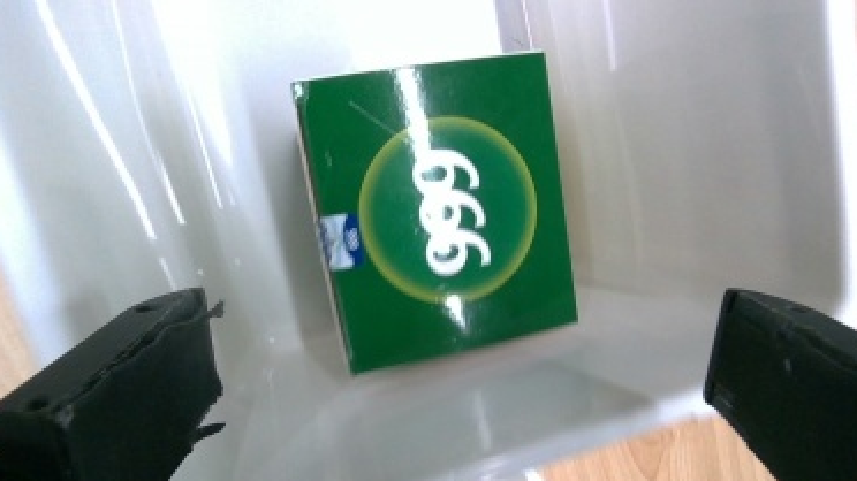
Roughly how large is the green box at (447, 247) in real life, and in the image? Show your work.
True size ≈ 8.6 cm
Edge pixels: (417, 67), (464, 348)
Apparent size = √((464 - 417)² + (348 - 67)²) = 285 px
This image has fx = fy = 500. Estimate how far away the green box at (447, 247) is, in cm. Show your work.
Depth = focal length · true size / apparent size = 500 · 8.6 / 285 = 15.1 cm
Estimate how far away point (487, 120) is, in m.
0.15
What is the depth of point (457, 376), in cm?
24.1
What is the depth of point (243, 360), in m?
0.22
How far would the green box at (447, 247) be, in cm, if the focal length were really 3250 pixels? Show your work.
Depth = focal length · true size / apparent size = 3250 · 8.6 / 285 = 98.1 cm
